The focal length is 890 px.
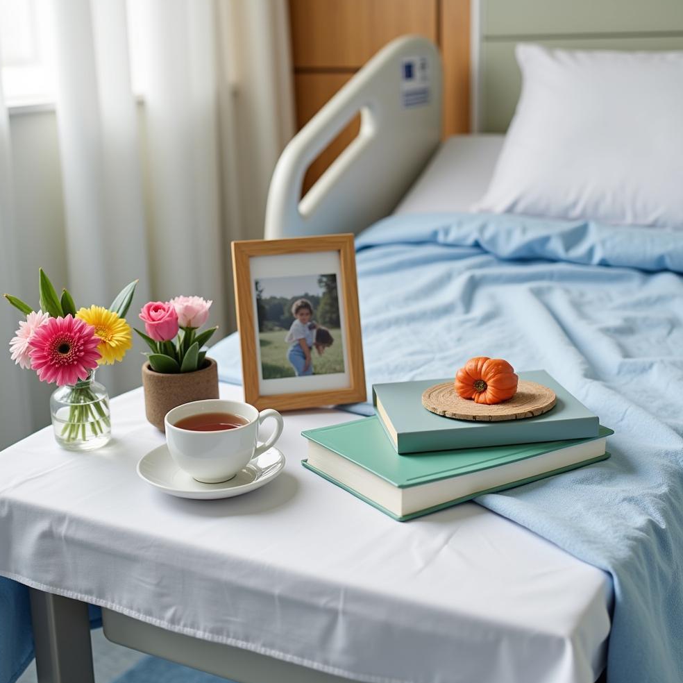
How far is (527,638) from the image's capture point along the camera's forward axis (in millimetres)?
677

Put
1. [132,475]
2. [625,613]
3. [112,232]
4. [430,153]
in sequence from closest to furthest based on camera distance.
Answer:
1. [625,613]
2. [132,475]
3. [112,232]
4. [430,153]

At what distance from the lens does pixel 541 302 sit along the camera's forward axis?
4.99 ft

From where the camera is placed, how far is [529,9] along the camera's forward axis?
7.61 feet

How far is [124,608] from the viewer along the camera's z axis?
863 mm

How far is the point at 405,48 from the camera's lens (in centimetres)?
222

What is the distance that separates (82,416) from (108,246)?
3.53ft

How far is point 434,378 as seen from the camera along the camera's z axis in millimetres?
1172

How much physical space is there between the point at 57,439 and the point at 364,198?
1280 millimetres

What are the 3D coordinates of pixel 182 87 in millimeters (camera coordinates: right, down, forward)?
(-387, -621, 2178)

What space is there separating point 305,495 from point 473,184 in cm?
138

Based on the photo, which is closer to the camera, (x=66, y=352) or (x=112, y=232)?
(x=66, y=352)

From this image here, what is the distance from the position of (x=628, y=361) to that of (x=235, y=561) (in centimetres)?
68

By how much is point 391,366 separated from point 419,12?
1.56 m

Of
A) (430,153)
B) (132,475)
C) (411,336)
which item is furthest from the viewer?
(430,153)

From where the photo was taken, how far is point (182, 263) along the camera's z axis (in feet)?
7.25

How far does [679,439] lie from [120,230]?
141 centimetres

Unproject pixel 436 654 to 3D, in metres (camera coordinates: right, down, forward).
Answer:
(0.08, 0.25, 0.71)

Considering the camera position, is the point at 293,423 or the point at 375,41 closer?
the point at 293,423

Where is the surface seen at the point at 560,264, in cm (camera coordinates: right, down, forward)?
(42, -15, 171)

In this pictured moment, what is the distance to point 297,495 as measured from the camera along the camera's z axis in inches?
35.4

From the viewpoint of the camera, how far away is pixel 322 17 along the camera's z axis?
2.58 meters

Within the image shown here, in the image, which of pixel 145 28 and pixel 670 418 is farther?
pixel 145 28
